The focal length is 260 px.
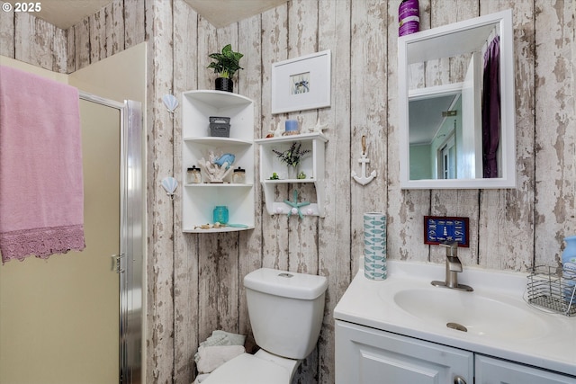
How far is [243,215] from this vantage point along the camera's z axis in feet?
5.24

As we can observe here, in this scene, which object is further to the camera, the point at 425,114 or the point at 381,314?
the point at 425,114

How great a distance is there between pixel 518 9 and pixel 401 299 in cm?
124

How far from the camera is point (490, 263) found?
3.50 feet

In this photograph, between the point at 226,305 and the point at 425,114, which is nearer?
the point at 425,114

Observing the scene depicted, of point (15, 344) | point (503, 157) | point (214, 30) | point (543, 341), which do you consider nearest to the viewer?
point (543, 341)

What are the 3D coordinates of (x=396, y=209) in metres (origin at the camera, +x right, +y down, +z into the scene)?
(0.52, 0.09, 1.22)

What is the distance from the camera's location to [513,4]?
1.03 meters

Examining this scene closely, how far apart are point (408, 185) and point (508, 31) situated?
2.18 ft

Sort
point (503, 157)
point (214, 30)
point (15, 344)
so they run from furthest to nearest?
point (214, 30) → point (15, 344) → point (503, 157)

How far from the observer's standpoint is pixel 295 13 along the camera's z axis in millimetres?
1450

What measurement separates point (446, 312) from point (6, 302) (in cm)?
196

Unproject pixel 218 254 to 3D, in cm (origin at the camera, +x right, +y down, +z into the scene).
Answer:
(-45, 40, 166)

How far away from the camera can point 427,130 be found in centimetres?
108

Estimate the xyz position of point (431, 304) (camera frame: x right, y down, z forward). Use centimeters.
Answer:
(58, 45, 103)

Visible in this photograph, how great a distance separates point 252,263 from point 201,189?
550 mm

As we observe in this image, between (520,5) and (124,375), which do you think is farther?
(124,375)

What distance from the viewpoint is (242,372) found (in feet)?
3.72

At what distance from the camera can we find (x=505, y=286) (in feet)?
3.33

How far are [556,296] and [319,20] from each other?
1582mm

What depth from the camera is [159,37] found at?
51.3 inches

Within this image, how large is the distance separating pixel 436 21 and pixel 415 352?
1333mm

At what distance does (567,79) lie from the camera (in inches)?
37.5
